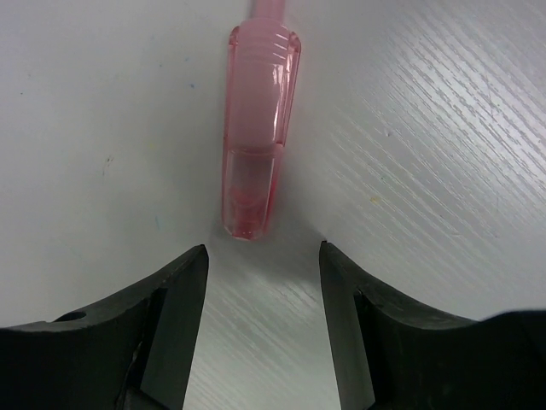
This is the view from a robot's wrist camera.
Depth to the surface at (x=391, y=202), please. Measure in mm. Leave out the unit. 141
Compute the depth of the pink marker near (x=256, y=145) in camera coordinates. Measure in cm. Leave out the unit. 13.4
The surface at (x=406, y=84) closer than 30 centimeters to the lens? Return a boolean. true
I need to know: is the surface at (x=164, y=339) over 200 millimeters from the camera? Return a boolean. false
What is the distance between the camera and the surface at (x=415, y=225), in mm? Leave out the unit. 142
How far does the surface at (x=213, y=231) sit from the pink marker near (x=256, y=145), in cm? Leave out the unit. 4.9
